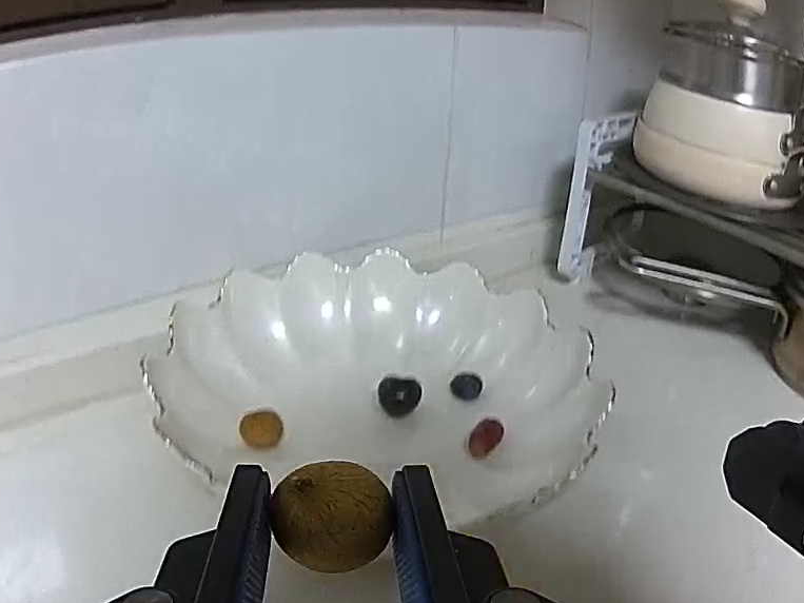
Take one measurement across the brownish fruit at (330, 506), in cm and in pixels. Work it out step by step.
Real size: about 2.1 cm
Edge pixels: (328, 460), (334, 573)
Size in pixels = sqrt((334 - 328)^2 + (573 - 460)^2) = 113 px
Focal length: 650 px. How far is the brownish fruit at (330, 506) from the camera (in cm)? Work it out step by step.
Depth = focal length * real size / size in pixels = 650 * 2.1 / 113 = 12.1 cm
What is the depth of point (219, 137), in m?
0.44
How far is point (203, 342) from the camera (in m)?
0.44
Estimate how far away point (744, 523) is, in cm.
34.4
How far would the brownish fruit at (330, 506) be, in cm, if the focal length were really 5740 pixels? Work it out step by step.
Depth = focal length * real size / size in pixels = 5740 * 2.1 / 113 = 106.7 cm
